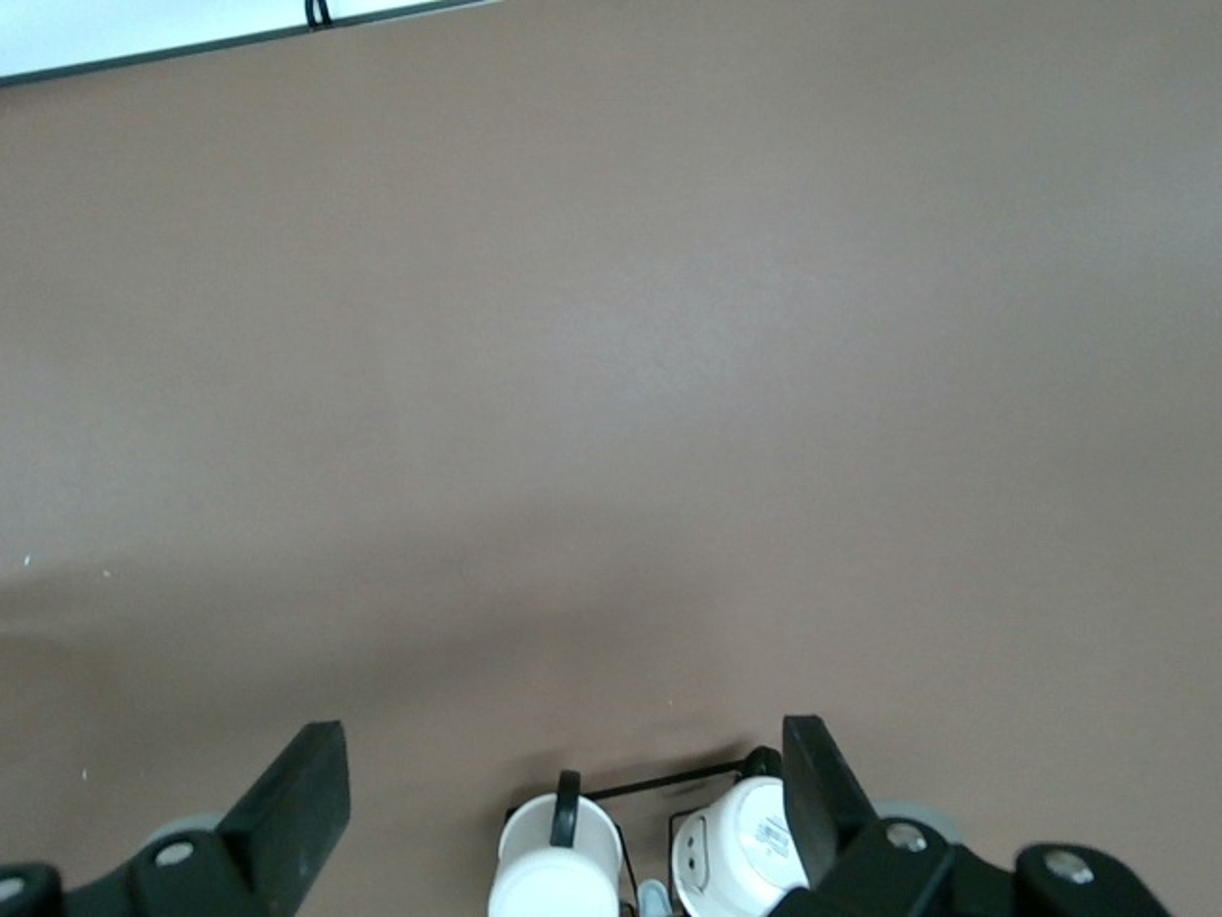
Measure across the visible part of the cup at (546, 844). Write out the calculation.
Real size ≈ 9.1 cm
Endpoints: (499, 844), (621, 844)
Size in the image = 621 - 499 = 122 px
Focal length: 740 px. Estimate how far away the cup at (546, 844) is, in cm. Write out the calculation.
Depth = focal length · real size / size in the image = 740 · 9.1 / 122 = 55.2 cm
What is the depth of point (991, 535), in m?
0.623
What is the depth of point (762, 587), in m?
0.620
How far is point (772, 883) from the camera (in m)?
0.482
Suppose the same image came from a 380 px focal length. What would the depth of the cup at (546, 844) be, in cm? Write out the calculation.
Depth = focal length · real size / size in the image = 380 · 9.1 / 122 = 28.3 cm
